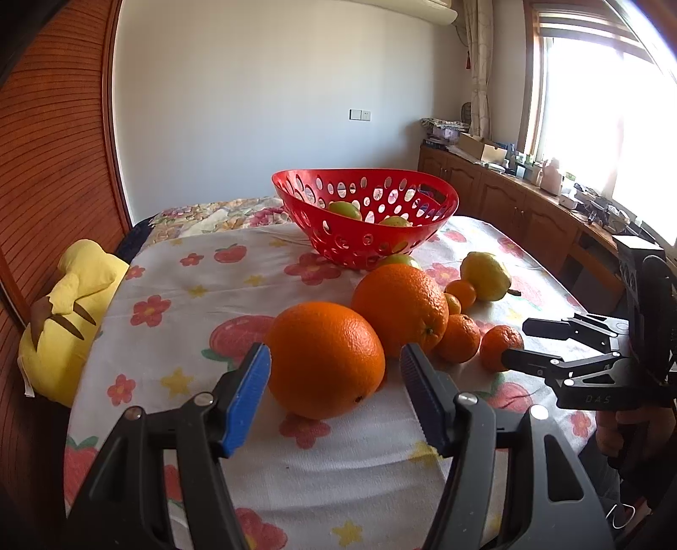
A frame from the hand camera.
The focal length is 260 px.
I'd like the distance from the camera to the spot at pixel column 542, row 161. About 127.7 cm from the camera.
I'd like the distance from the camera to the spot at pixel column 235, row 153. About 166.8 cm from the camera.
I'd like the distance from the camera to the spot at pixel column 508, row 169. About 137.1 cm from the camera.
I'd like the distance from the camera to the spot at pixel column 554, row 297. About 30.8 cm from the camera.
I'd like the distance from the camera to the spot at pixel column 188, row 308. About 25.6 cm from the camera.
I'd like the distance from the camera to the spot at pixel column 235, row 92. About 138.0 cm from the camera.
